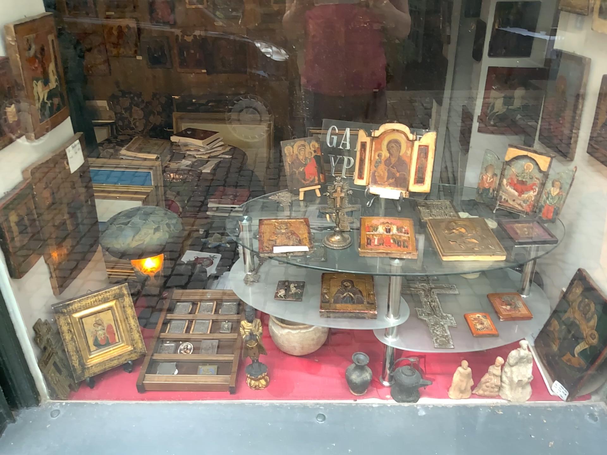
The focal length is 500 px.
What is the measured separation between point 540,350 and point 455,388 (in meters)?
0.29

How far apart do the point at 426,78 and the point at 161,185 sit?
0.56m

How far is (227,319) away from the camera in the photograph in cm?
158

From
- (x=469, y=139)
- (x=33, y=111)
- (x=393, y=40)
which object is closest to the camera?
(x=393, y=40)

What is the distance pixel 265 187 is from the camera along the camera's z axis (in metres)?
1.02

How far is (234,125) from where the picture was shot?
3.14ft

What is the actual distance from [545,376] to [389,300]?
0.45 metres

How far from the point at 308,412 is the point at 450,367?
436mm

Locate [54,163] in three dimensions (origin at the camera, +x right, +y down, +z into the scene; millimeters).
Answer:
(-613, -162, 1269)

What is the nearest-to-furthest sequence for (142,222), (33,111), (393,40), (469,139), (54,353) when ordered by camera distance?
(393,40) → (469,139) → (33,111) → (54,353) → (142,222)

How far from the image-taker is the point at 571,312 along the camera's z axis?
1353 mm

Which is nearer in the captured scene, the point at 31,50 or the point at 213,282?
the point at 31,50

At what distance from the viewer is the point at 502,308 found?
1.37m

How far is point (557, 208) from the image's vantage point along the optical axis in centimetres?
135

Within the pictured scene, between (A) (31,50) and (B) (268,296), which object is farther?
(B) (268,296)

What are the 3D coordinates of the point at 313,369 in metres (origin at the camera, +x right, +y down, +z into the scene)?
(0.04, 0.40, 1.42)

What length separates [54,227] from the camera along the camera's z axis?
1.31 meters

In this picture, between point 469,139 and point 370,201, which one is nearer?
point 469,139

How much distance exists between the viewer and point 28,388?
4.13 ft

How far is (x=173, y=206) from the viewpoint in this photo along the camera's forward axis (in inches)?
42.0

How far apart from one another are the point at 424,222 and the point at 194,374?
0.75 m

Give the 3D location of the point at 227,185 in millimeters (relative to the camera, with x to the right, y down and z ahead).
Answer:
(-143, -87, 1025)

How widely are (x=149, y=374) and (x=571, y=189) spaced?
1276 mm
